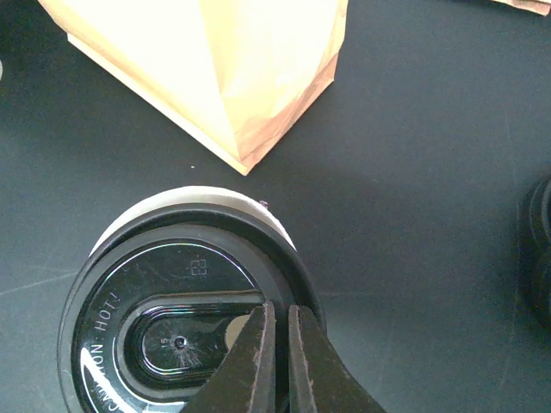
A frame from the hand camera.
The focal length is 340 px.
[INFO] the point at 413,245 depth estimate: 23.2 cm.
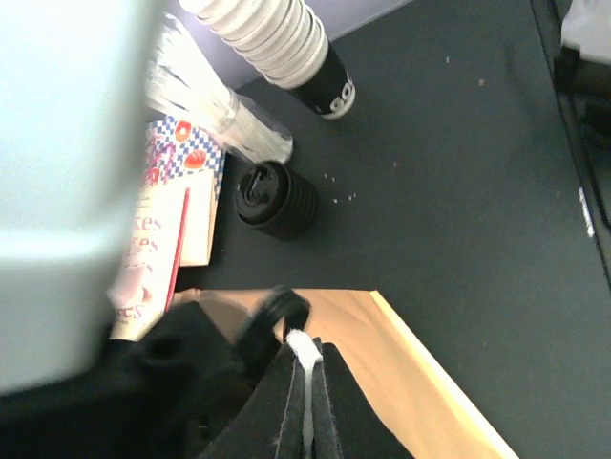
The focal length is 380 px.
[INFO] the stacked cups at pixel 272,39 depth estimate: 38.5 cm.
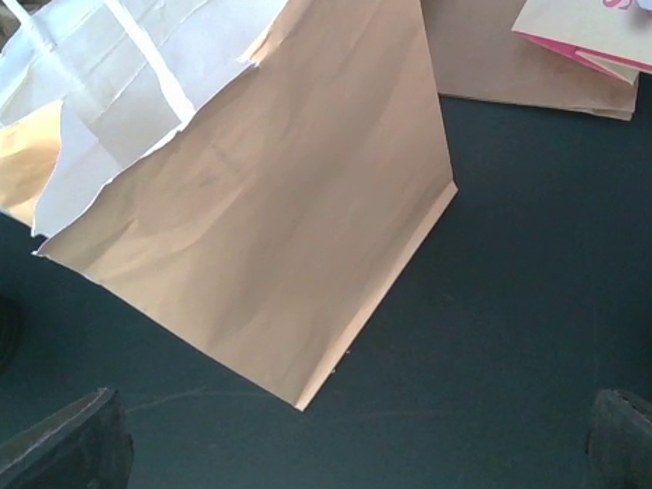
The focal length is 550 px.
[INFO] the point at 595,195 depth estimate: 40.9 cm.
